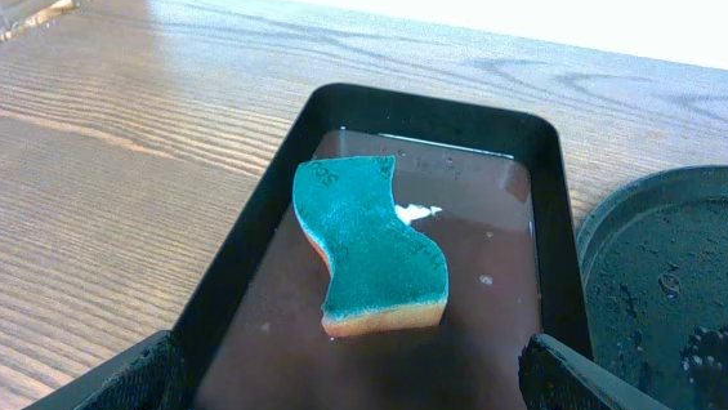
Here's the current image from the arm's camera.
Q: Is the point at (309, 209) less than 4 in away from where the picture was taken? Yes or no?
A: No.
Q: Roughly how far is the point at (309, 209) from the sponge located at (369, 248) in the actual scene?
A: 1.8 in.
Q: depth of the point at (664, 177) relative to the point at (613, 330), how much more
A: 2.9 in.
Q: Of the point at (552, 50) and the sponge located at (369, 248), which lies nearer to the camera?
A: The sponge located at (369, 248).
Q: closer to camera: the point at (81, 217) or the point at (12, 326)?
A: The point at (12, 326).
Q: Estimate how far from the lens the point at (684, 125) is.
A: 15.8 in.
